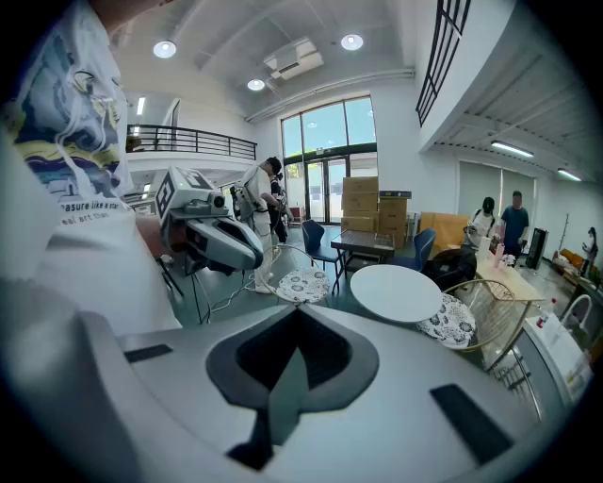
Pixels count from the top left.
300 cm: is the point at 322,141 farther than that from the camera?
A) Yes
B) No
A
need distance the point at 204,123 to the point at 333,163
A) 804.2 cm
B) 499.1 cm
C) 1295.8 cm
B
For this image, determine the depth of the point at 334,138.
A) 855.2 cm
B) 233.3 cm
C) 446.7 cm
C
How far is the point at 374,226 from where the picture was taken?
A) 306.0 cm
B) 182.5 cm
A
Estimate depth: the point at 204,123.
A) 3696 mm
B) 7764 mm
A
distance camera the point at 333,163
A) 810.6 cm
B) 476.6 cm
B
